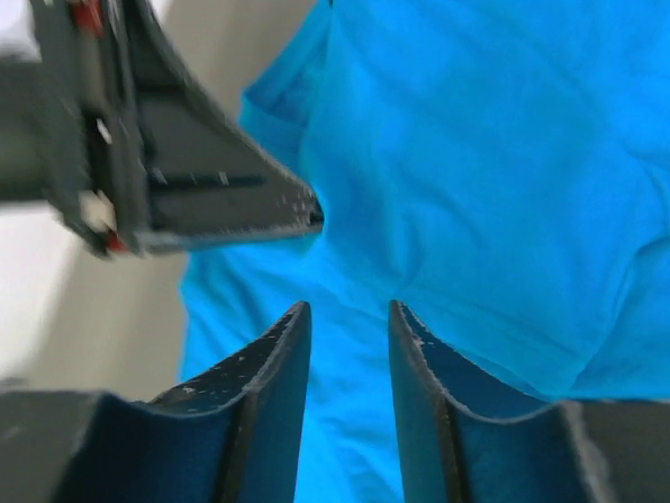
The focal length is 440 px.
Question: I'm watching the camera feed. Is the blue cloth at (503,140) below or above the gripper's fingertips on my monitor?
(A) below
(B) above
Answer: B

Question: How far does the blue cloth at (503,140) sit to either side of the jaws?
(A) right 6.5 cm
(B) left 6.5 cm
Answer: A

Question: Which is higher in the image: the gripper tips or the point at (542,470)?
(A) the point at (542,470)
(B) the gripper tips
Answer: B

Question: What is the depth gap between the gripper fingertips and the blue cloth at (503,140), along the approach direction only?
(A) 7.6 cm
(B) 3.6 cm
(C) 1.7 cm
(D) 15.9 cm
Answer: A

